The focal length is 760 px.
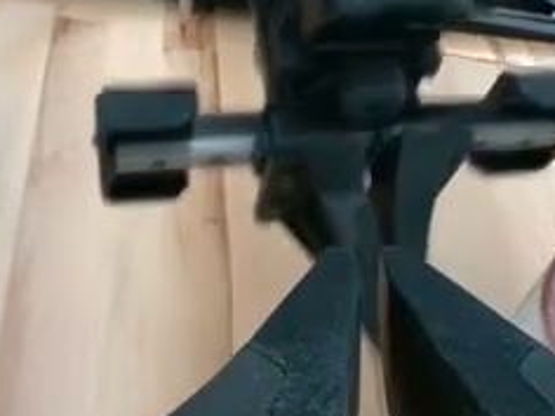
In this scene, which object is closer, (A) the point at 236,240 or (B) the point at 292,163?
(B) the point at 292,163

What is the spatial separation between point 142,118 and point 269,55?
60 mm

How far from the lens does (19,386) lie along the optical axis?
43.4 cm

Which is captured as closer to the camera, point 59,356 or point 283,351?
point 283,351

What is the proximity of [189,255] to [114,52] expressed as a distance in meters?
0.213

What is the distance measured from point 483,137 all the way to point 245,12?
17.99 inches

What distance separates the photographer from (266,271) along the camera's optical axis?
519 millimetres

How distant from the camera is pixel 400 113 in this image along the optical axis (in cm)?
27.3

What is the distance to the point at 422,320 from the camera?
81mm

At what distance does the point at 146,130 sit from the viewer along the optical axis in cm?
24.4

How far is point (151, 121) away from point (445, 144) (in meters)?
0.101

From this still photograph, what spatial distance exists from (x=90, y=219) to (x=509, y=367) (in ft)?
1.543

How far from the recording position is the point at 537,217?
1.283 feet

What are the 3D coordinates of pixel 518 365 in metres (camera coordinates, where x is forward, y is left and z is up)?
(0.071, -0.022, -0.014)

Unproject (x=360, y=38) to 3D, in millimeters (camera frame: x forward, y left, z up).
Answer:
(254, -28, 57)

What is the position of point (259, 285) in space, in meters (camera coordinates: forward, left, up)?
(0.510, 0.011, -0.050)

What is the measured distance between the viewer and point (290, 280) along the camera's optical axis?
0.517 meters

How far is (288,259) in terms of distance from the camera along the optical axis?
0.529 meters

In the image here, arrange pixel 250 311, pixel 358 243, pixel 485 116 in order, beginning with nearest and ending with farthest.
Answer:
pixel 358 243, pixel 485 116, pixel 250 311

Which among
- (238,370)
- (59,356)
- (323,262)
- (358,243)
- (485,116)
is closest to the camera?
(238,370)

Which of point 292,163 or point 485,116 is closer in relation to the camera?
point 292,163

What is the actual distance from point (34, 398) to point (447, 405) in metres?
0.399

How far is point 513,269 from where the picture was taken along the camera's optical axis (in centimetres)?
36.5
